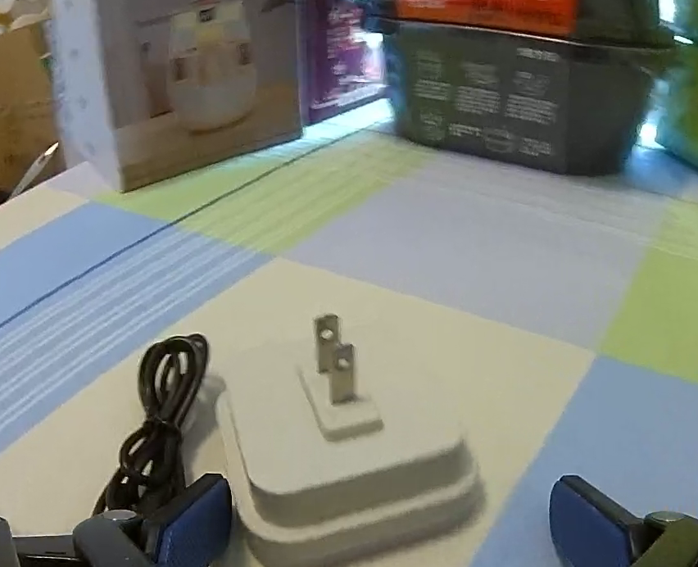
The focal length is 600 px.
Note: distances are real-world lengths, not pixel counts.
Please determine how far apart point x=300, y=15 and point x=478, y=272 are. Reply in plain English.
The real-world distance between point x=300, y=15 and point x=478, y=272 is approximately 22.5 cm.
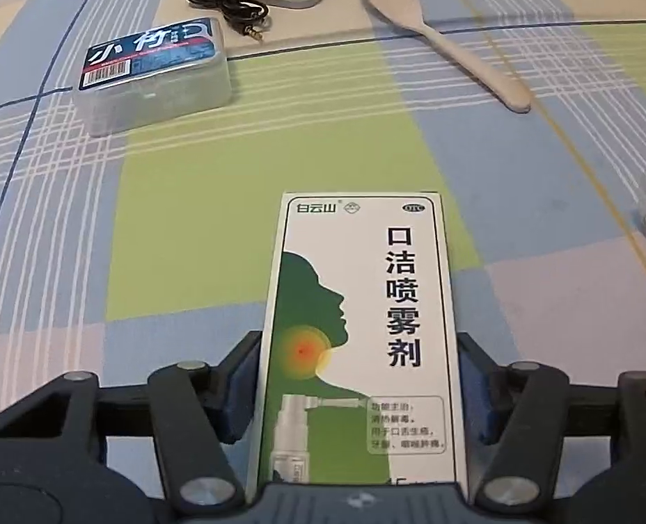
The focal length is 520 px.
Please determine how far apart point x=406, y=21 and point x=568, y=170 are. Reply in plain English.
The real-world distance between point x=406, y=21 and point x=568, y=170 is approximately 14.3 cm.
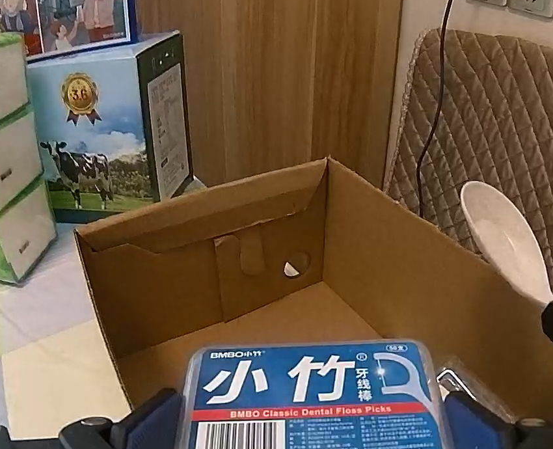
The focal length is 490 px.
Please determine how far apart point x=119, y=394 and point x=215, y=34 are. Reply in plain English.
The real-world distance between point x=119, y=394 and point x=215, y=34 is approximately 51.8 cm.
